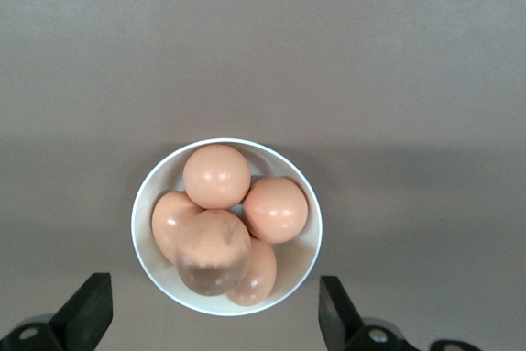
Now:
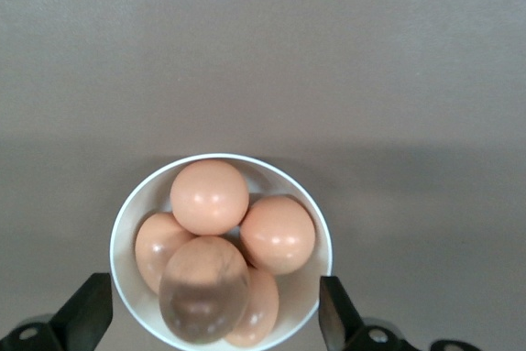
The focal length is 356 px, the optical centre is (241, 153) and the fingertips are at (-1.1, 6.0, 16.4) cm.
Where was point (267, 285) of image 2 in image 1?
[266, 252]
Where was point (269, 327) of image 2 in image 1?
[268, 289]
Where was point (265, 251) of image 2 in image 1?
[264, 222]
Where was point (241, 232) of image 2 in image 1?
[244, 207]
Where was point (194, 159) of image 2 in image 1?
[203, 144]
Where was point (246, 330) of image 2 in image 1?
[247, 291]
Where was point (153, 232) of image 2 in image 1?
[167, 208]
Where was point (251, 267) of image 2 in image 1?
[252, 236]
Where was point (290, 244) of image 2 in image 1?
[285, 216]
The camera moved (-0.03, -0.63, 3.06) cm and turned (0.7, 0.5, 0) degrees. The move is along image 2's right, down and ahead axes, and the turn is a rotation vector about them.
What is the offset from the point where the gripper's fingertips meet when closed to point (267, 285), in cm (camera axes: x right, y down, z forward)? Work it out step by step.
Same point in image 1: (266, 252)
Lens distortion: small
Corrected for the turn = (266, 252) rotated by (-0.7, -0.5, 0) degrees = (263, 257)
Parallax in y = 257 - 285 = -28 px
Pixels from centre = 257 - 153 = 104 px
Depth = (focal length * move down - pixels from centre * move ahead) / parallax = (356 * (-0.63) - 104 * 3.06) / (-28) = (-224.28 - 318.24) / (-28) = -542.52 / (-28) = 19.4 cm
Right of the camera = (x - centre x) * depth / focal length = (267 - 241) * 19.4 / 356 = 1.4 cm
Down from the camera = (y - centre y) * depth / focal length = (285 - 153) * 19.4 / 356 = 7.2 cm
Offset = (right, down, depth) - fingertips = (1.4, 7.2, 19.4) - (-1.1, 6.0, 16.4) = (2.5, 1.2, 3.0) cm
Would closing now pinch that exact spot? no
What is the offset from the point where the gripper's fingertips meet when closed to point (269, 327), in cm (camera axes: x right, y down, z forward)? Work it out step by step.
Same point in image 1: (268, 289)
Lens distortion: small
Corrected for the turn = (268, 289) rotated by (-0.7, -0.5, 0) degrees = (265, 294)
Parallax in y = 294 - 327 = -33 px
Pixels from centre = 294 - 153 = 141 px
Depth = (focal length * move down - pixels from centre * move ahead) / parallax = (356 * (-0.63) - 141 * 3.06) / (-33) = (-224.28 - 431.46) / (-33) = -655.74 / (-33) = 19.9 cm
Right of the camera = (x - centre x) * depth / focal length = (269 - 241) * 19.9 / 356 = 1.6 cm
Down from the camera = (y - centre y) * depth / focal length = (327 - 153) * 19.9 / 356 = 9.7 cm
Offset = (right, down, depth) - fingertips = (1.6, 9.7, 19.9) - (-1.1, 6.0, 16.4) = (2.7, 3.7, 3.5) cm
Would closing now pinch that exact spot? no
